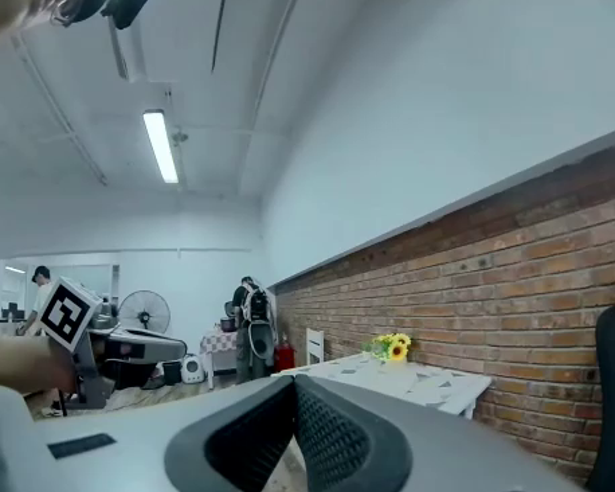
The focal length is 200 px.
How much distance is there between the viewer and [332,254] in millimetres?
1444

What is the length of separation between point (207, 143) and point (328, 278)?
7.630 feet

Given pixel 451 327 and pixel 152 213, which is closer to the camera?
pixel 451 327

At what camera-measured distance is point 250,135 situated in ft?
7.718

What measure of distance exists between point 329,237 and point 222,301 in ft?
7.822

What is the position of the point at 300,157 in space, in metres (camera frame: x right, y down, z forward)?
(-0.070, -0.907, 2.063)

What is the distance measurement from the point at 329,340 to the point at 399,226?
1.197 m

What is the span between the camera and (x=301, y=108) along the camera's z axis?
6.732ft

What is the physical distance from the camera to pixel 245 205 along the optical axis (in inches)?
144.99

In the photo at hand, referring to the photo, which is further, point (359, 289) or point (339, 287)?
point (339, 287)

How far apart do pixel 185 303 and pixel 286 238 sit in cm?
198.2

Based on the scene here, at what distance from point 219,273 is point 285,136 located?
227.3cm

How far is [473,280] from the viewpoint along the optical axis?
691 millimetres

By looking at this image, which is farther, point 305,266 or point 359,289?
point 305,266

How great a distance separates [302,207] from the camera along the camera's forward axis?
1.967 meters

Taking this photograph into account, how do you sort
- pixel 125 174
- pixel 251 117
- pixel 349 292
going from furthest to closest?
pixel 125 174 → pixel 251 117 → pixel 349 292

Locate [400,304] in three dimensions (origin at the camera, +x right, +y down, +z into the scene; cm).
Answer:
(51.0, 30.3, 102.1)

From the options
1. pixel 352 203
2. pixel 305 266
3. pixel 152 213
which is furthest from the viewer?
pixel 152 213

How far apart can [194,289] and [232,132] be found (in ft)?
7.703

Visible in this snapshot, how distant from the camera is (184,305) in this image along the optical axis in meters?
2.793

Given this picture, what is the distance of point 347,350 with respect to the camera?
4.607ft

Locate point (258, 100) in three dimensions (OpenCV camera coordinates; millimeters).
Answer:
(-473, -1500, 1878)

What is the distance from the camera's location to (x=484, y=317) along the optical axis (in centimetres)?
62.0
